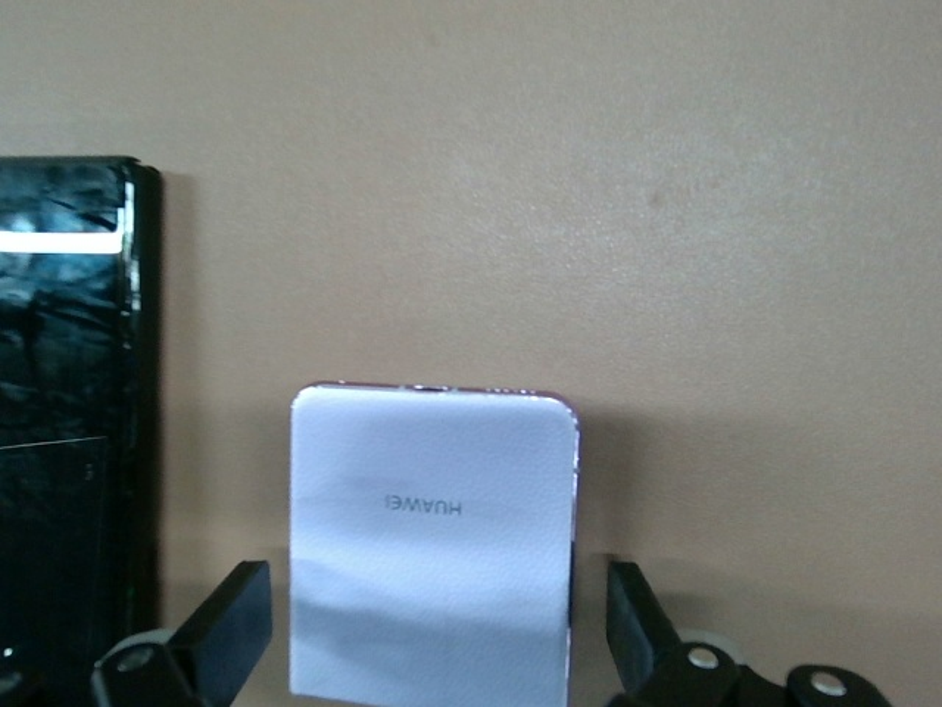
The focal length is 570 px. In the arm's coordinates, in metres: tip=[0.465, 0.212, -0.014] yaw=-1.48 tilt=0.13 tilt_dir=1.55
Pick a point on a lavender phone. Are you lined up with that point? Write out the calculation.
Lavender phone: at (429, 536)
Spot straight below the gripper: (439, 575)
Error right in the image ≈ 0.003 m
Error up in the image ≈ 0.020 m
Image right, in the arm's axes = (cos(yaw), sin(yaw)) = (cos(-1.48), sin(-1.48)) = (0.091, -0.996)
Image up, in the arm's axes = (-sin(yaw), cos(yaw)) = (0.996, 0.091)
Move = error right * image right + error up * image up = 0.003 * (0.091, -0.996) + 0.020 * (0.996, 0.091) = (0.020, -0.001) m
Goal = tip + move = (0.465, 0.212) + (0.020, -0.001) = (0.485, 0.211) m
Distance to move = sqrt(0.020^2 + (-0.001)^2) = 0.02002 m
Lined up (within 0.02 m)? 0.02002 >= 0.02, so no
